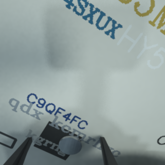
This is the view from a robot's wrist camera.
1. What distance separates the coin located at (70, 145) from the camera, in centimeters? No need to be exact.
about 9 centimetres
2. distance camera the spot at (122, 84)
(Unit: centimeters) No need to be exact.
about 8 centimetres
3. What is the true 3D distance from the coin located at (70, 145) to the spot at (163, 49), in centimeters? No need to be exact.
about 9 centimetres
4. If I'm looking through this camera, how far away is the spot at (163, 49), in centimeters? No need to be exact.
about 7 centimetres
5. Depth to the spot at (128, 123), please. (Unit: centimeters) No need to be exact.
about 9 centimetres
